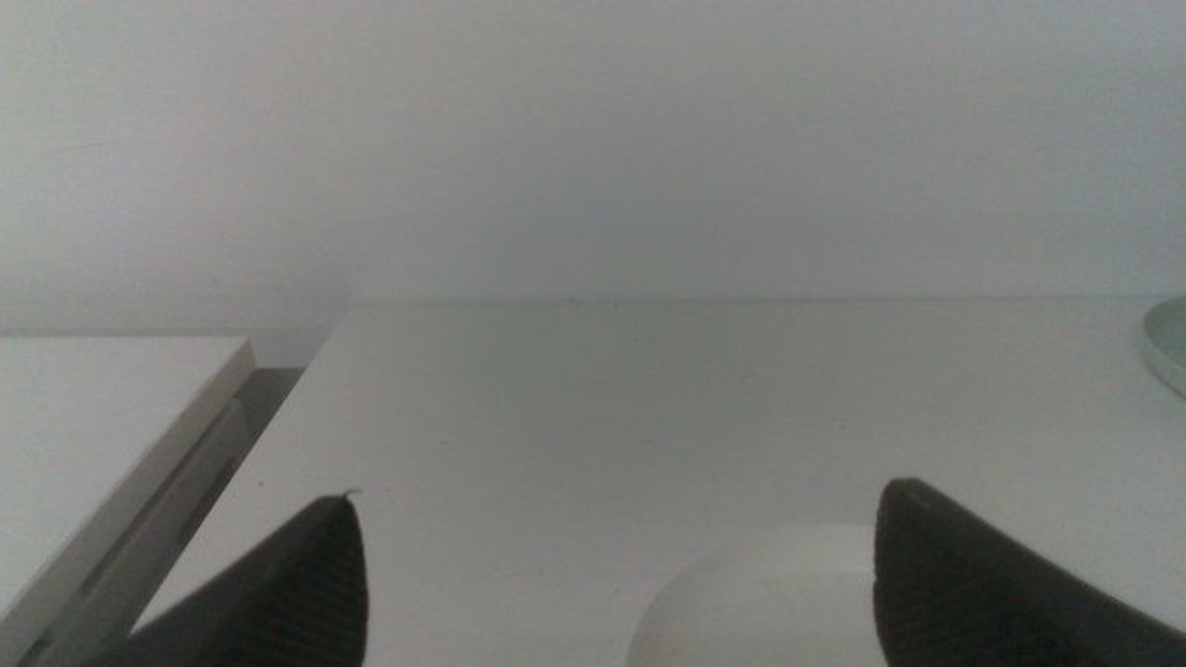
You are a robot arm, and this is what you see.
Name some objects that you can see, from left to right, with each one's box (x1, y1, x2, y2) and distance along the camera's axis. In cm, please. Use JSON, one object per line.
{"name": "white drawer cabinet", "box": [0, 337, 254, 667], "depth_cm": 48.4}
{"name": "light green bowl", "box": [1143, 298, 1186, 396], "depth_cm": 58.5}

